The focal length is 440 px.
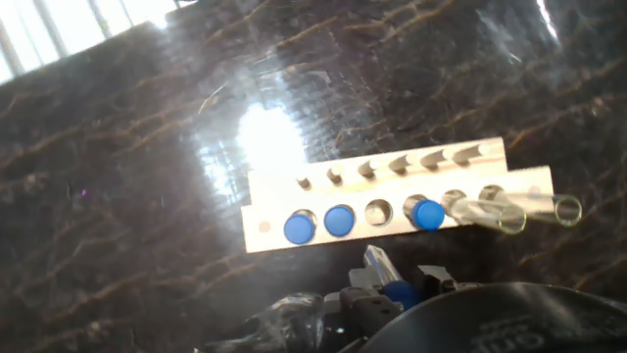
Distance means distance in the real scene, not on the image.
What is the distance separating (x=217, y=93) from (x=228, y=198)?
9.8 centimetres

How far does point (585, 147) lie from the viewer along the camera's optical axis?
1.402ft

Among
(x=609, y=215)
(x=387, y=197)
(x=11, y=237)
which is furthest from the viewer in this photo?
(x=609, y=215)

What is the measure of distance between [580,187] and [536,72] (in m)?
0.118

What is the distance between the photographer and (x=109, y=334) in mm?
401

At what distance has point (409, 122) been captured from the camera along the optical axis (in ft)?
1.376

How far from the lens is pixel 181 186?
0.408m

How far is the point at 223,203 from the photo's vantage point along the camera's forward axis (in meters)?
0.409

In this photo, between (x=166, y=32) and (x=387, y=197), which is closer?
(x=387, y=197)

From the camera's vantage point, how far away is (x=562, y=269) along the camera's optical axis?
0.422 m

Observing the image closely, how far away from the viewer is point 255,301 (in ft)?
1.339

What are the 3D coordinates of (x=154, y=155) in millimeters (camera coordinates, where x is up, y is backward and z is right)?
(22, -408, -152)

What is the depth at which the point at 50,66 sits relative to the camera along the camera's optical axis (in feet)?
1.331

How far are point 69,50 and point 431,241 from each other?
378 millimetres

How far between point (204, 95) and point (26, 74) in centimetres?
16.1

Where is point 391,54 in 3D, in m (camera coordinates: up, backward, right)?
(0.118, -0.421, 0.068)

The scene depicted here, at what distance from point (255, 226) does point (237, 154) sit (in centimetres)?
10.6

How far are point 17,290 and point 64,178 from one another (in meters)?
0.108

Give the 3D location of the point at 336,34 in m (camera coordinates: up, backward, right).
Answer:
(0.136, -0.418, 0.016)

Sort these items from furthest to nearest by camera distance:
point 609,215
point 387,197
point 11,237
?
point 609,215 → point 11,237 → point 387,197

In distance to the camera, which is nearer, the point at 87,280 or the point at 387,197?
the point at 387,197

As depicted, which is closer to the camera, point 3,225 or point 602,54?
point 3,225

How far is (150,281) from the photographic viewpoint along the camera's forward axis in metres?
0.404
